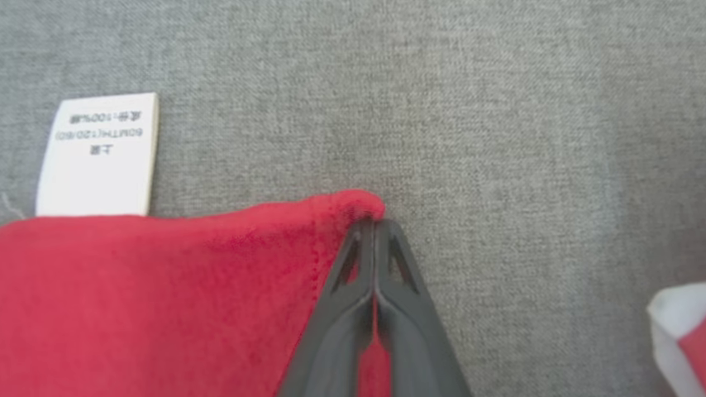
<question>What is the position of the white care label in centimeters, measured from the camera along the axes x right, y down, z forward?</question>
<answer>(-7.1, -0.4, 9.8)</answer>
